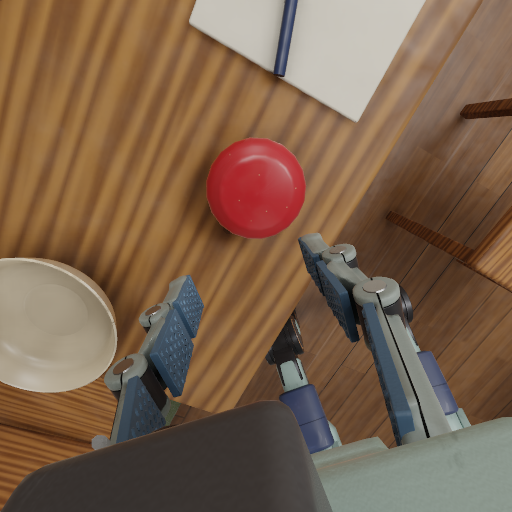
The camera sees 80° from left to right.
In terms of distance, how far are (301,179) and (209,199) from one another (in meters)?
0.090

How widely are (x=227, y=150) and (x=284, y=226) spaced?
0.091m

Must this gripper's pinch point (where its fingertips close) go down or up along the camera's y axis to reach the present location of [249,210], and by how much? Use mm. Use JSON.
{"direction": "up", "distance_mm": 61}

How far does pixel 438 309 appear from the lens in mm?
1285

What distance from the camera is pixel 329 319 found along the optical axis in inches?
50.04

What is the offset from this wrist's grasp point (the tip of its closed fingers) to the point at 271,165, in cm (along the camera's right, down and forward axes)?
(1.7, -10.0, 10.6)

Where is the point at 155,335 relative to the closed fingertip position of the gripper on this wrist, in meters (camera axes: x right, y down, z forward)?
(-0.041, 0.017, -0.039)

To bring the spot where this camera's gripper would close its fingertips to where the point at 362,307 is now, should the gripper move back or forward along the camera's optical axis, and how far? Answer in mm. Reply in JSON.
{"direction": "back", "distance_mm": 63}

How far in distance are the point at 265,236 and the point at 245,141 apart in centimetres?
9.3

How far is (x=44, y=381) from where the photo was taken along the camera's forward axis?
0.374 metres

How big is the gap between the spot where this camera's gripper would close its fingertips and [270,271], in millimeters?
212

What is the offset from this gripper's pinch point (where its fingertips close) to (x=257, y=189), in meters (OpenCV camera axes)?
(0.004, -0.079, 0.109)

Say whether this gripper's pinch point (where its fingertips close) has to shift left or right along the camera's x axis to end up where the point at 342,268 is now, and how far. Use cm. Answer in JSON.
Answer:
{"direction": "right", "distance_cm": 4.1}

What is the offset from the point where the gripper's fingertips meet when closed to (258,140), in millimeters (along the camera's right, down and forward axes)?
(5, -124, 108)

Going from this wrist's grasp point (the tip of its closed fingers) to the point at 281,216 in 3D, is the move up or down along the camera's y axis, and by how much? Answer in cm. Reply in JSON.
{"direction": "up", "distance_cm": 5.6}

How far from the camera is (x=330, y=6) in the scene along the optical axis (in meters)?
0.281

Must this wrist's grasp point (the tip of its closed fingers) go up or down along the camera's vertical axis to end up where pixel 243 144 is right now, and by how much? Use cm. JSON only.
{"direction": "up", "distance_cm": 11.9}

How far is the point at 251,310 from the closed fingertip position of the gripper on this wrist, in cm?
23.6

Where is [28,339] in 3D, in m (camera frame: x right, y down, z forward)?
(-0.286, 0.105, 0.383)

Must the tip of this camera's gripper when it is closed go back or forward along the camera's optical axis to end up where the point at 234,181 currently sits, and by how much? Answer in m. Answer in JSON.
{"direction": "forward", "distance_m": 0.108}
